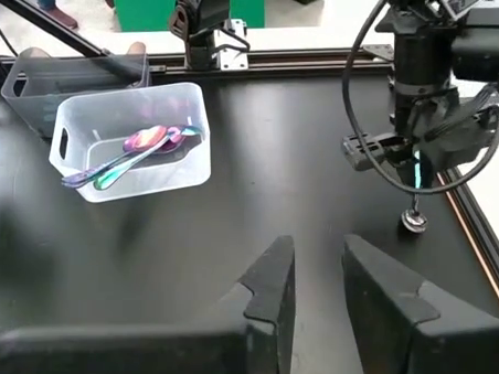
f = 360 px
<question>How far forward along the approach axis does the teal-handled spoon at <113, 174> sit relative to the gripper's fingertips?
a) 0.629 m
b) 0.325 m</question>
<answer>b</answer>
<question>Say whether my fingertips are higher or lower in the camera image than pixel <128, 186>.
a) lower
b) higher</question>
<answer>a</answer>
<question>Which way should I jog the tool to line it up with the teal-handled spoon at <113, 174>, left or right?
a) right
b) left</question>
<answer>b</answer>
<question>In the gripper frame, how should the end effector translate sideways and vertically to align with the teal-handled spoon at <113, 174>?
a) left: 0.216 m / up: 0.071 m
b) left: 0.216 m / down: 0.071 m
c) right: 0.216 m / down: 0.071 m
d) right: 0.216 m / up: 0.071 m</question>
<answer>b</answer>
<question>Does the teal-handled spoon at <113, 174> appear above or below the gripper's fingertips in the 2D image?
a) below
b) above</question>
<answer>b</answer>
